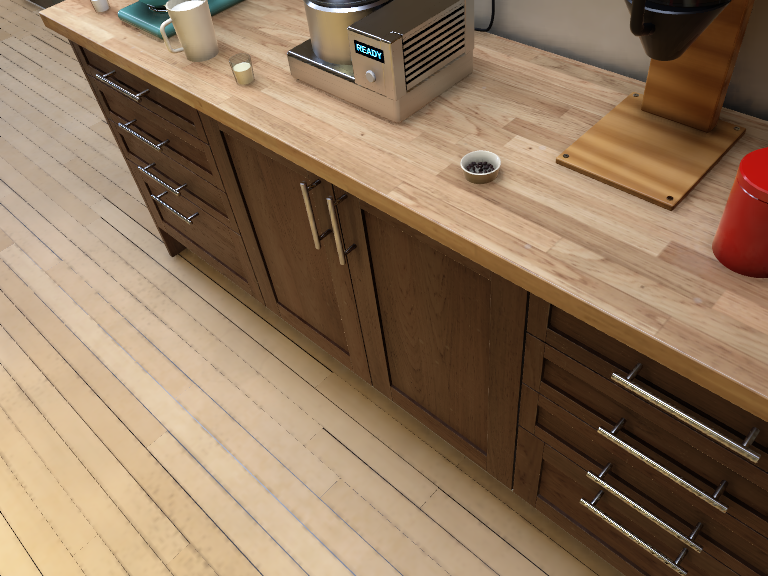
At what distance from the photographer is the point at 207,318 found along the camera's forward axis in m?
2.164

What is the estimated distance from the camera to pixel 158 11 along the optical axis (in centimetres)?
155.3

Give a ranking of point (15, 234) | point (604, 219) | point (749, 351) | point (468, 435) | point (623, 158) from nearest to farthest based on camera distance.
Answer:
point (749, 351), point (604, 219), point (623, 158), point (468, 435), point (15, 234)

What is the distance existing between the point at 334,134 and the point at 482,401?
607 mm

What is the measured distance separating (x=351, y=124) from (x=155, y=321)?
1254mm

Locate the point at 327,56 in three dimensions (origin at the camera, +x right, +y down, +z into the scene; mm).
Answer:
(-106, -434, 1248)

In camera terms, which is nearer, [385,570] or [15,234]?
[385,570]

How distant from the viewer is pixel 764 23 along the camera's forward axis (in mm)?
1026

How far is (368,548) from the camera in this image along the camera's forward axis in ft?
5.247

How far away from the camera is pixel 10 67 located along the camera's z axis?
3546 millimetres

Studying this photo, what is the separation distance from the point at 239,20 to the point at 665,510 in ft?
4.455

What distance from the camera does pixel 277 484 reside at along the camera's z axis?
5.702 ft

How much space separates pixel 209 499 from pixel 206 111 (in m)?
0.987

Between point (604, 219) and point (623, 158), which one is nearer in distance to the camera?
point (604, 219)

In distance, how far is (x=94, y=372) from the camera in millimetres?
2058

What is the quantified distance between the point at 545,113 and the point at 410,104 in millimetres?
239

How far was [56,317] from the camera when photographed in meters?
2.238

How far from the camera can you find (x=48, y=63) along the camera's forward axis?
3532mm

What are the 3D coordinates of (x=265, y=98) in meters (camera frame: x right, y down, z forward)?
(-0.232, -0.372, 1.306)

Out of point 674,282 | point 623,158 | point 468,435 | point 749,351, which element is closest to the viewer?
point 749,351

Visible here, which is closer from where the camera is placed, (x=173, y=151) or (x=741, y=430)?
(x=741, y=430)

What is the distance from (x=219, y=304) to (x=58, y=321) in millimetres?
547

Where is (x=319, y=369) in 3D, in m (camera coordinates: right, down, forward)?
(-0.192, 0.242, 1.978)
